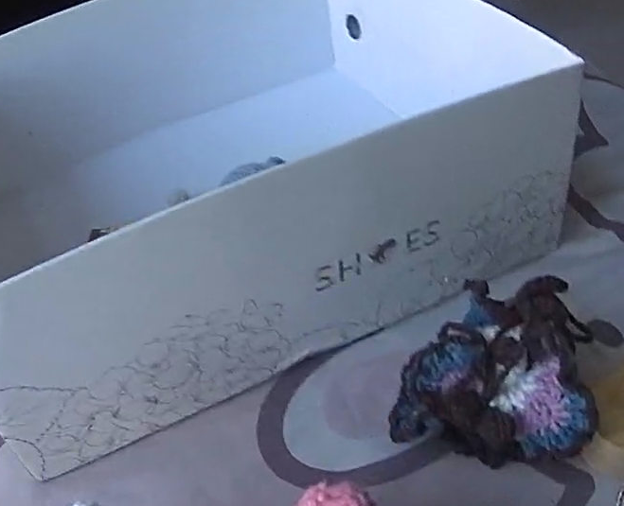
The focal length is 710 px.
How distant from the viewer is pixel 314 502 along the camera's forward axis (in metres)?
0.231

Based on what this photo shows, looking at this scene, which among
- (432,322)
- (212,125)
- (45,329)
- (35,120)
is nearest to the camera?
(45,329)

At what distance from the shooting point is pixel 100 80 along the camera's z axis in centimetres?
47.0

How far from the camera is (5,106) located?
0.444 metres

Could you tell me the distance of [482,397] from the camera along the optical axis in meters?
0.278

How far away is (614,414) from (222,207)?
0.605 ft

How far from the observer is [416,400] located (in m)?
0.285

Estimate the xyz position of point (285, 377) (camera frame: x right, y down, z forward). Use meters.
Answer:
(-0.013, 0.060, 0.338)

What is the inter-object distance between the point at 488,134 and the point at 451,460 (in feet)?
0.473

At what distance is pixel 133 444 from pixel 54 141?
10.01 inches

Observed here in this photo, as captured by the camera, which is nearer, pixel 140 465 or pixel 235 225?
pixel 235 225

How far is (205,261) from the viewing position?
0.273 metres

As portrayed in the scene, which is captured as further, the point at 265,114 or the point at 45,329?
the point at 265,114

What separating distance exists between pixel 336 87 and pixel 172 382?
11.91 inches

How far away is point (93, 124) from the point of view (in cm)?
48.5

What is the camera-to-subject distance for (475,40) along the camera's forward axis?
0.385 meters

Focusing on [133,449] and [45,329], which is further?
[133,449]

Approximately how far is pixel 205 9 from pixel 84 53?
0.089 metres

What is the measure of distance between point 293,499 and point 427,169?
0.503 feet

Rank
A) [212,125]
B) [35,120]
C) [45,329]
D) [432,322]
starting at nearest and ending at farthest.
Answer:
[45,329] < [432,322] < [35,120] < [212,125]

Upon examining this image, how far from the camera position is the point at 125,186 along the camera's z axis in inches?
18.31

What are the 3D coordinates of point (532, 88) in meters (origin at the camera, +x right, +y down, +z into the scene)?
(0.099, -0.077, 0.306)

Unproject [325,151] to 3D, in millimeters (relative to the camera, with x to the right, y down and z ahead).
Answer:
(5, -39, 269)
